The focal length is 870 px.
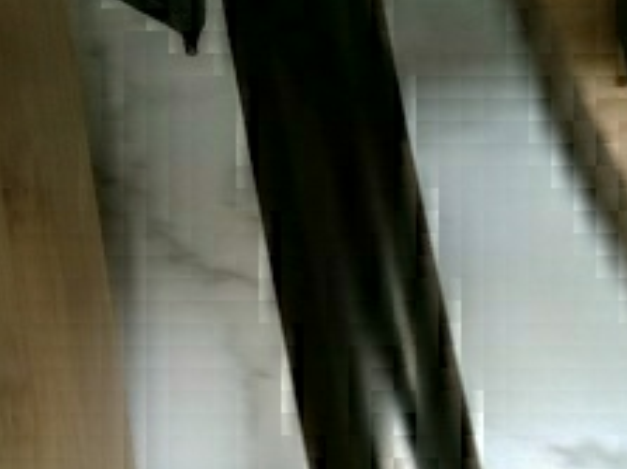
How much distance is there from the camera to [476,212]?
0.650ft

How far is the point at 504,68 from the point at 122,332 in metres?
0.107

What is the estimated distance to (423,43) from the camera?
20.3 cm

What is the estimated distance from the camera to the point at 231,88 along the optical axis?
0.208 metres

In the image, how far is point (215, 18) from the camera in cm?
21.0

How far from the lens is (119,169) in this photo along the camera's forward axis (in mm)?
206

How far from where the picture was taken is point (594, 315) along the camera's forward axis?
19.4 centimetres

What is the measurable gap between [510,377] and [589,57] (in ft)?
0.228

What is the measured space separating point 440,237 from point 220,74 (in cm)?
6.5

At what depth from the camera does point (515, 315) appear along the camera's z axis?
0.640ft

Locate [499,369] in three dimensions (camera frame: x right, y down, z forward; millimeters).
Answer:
(40, 29, 194)

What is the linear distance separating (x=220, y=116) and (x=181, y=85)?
1.2 cm

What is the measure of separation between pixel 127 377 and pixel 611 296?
4.29 inches

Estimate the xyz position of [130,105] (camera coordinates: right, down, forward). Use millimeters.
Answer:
(-44, -31, 208)

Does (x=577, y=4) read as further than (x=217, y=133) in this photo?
No

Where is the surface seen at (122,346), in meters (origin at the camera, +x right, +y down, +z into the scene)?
(-0.045, 0.026, 0.200)

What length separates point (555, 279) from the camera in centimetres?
19.5

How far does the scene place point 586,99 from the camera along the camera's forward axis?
183mm

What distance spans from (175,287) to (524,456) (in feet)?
0.280

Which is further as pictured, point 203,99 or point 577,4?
point 203,99

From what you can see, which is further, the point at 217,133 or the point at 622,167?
the point at 217,133
